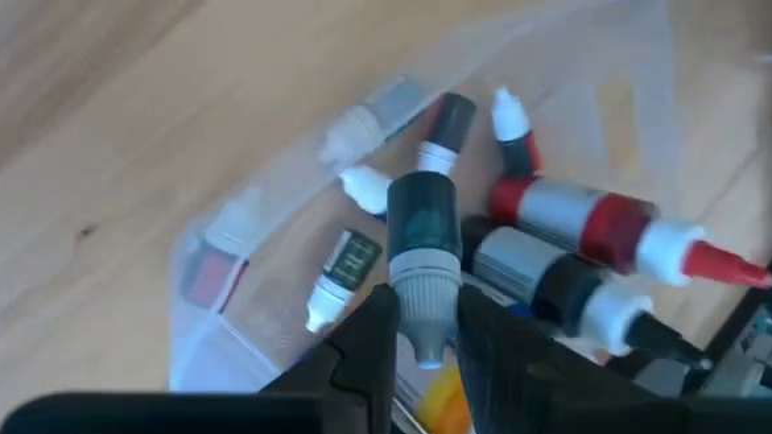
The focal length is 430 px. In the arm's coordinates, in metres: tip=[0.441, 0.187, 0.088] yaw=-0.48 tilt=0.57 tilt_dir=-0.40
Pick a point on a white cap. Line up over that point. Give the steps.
White cap: pixel (671, 235)
Going straight down, the gripper lands at: (282, 224)
Error right in the picture: about 0.123 m
Error up in the picture: about 0.001 m
Picture right, in the arm's axes = (cos(yaw), sin(yaw)) = (cos(-0.48), sin(-0.48)) = (0.887, -0.462)
Picture up, in the arm's axes = (-sin(yaw), cos(yaw)) = (0.462, 0.887)
Move = error right * picture right + error up * picture up = 0.123 * (0.887, -0.462) + 0.001 * (0.462, 0.887) = (0.110, -0.056) m
New position = tip + move = (0.441, 0.187) + (0.110, -0.056) = (0.551, 0.131) m
Length of the move = sqrt(0.110^2 + (-0.056)^2) = 0.123 m
Already lined up (within 0.02 m)? 0.123 >= 0.02, so no
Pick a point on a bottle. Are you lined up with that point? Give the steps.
Bottle: pixel (606, 224)
Going straight down, the gripper lands at: (282, 224)
Error right in the picture: about 0.120 m
Error up in the picture: about -0.001 m
Picture right, in the arm's axes = (cos(yaw), sin(yaw)) = (cos(-0.48), sin(-0.48)) = (0.887, -0.462)
Picture up, in the arm's axes = (-sin(yaw), cos(yaw)) = (0.462, 0.887)
Move = error right * picture right + error up * picture up = 0.120 * (0.887, -0.462) + (-0.001) * (0.462, 0.887) = (0.106, -0.056) m
New position = tip + move = (0.441, 0.187) + (0.106, -0.056) = (0.547, 0.131) m
Length of the move = sqrt(0.106^2 + (-0.056)^2) = 0.120 m
Lined up (within 0.02 m)? 0.120 >= 0.02, so no
